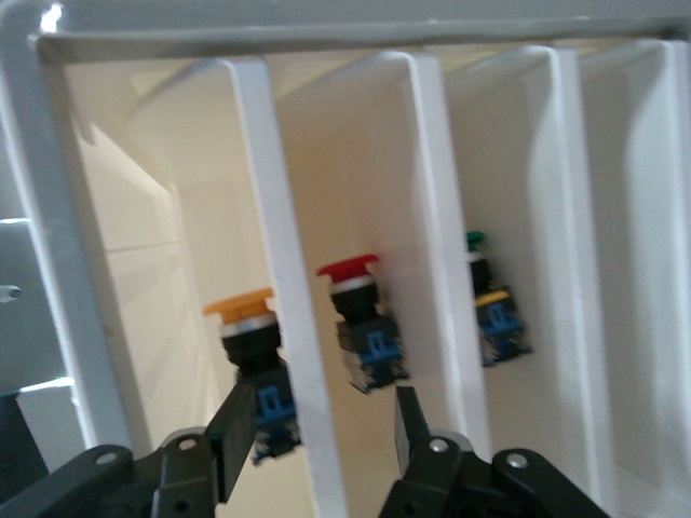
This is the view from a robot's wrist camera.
distance from the red button located at x=348, y=270 to the spot at pixel x=364, y=72, in centimeters? Number only.
11.4
How far is the green button from where the picture was taken, in centimeters? Number only.
25.4
Give me the range from the camera to the spot at pixel x=553, y=76. Measure in centimeters. Number only.
17.8
what depth is the spot at pixel x=443, y=140 at
Measure in centimeters. Number only.
16.2
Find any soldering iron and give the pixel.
No soldering iron in view.
